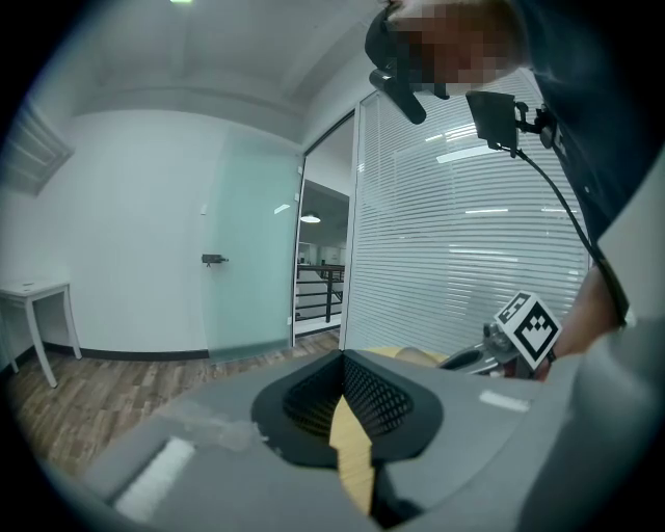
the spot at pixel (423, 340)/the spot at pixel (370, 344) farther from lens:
spot at pixel (370, 344)
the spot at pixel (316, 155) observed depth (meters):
1.87
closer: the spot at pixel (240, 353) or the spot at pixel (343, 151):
spot at pixel (240, 353)
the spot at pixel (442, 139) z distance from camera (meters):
0.53
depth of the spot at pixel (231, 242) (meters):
1.26
